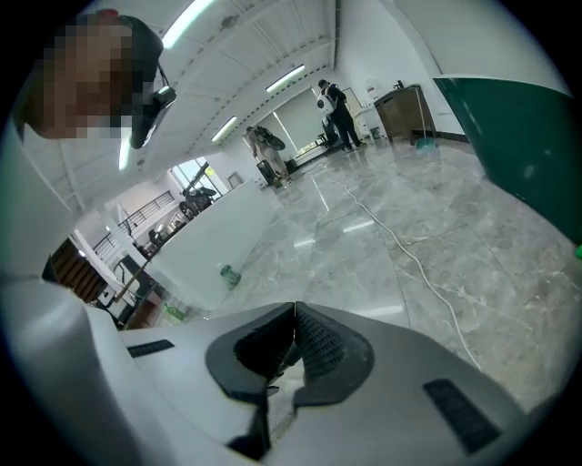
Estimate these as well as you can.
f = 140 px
Operator: When you look at this photo, can you tell me which of the two, point [260, 201] or the green bottle at [227, 275], is positioned farther away from the camera that took it?
Robot: point [260, 201]
Operator: Camera distance of the low white wall at [215, 245]?
Robot: 1.02 m
Operator: So how far away from us is the glossy grey marble floor at [363, 255] in this picture?
Robot: 0.60 m
Operator: Which is at less depth: point [265, 280] or point [274, 256]?
Robot: point [265, 280]
Operator: Is point [261, 204] farther from the camera than point [194, 140]?
Robot: no
